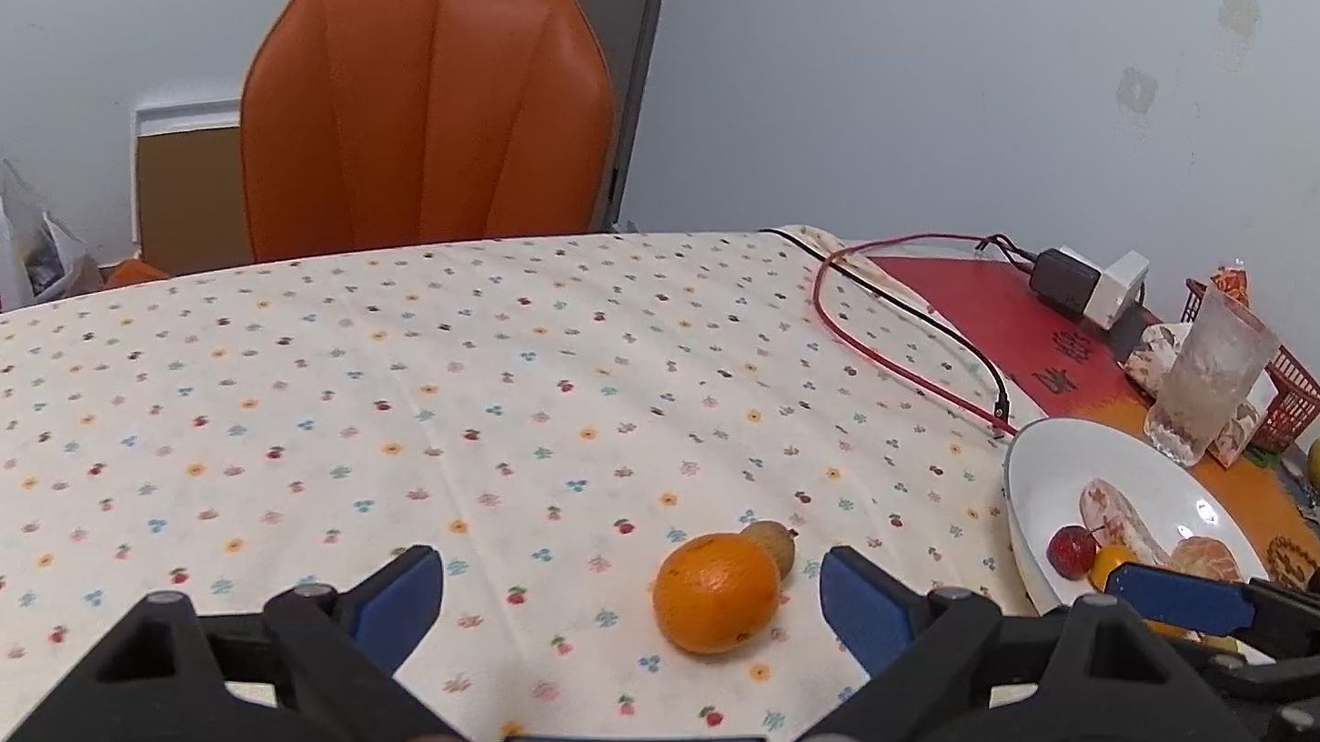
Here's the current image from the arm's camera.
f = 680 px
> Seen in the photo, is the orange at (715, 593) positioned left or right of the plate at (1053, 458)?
Left.
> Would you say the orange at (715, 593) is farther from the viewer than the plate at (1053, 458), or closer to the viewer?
Closer.
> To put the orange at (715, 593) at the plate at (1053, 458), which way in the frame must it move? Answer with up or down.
Up.
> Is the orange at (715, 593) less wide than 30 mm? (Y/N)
N.
